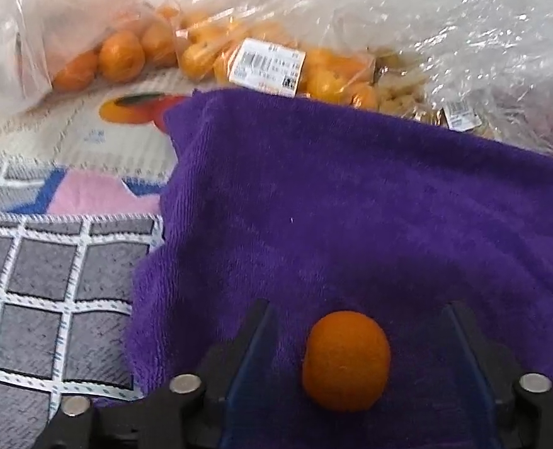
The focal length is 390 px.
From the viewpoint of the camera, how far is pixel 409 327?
7.08 inches

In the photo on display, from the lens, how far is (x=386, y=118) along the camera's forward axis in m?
0.238

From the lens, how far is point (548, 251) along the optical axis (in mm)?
226

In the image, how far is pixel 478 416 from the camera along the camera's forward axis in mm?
71

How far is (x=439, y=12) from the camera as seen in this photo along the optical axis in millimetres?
260

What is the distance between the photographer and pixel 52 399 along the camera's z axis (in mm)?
134

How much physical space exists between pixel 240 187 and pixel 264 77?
0.108 metres

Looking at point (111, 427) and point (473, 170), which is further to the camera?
point (473, 170)

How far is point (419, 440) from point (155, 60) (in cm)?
31.8

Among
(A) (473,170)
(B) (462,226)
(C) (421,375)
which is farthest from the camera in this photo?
(A) (473,170)

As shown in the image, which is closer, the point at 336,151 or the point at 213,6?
the point at 336,151

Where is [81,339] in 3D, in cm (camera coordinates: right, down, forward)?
(-8.9, 5.0, 15.2)

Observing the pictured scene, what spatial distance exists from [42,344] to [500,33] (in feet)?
1.178

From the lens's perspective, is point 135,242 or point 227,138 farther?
point 227,138

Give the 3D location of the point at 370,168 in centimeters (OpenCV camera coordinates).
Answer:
(6.0, -3.6, 24.5)

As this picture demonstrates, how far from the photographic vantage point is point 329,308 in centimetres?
18.2

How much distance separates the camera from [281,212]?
0.699 feet

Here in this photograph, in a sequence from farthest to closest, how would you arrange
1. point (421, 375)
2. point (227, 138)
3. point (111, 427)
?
point (227, 138)
point (421, 375)
point (111, 427)

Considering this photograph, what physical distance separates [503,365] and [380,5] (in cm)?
28.1

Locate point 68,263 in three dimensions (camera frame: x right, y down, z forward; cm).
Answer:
(-10.7, 2.0, 17.7)

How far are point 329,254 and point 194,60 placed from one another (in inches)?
7.50

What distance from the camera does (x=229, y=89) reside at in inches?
8.88

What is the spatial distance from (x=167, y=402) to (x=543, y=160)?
303 millimetres
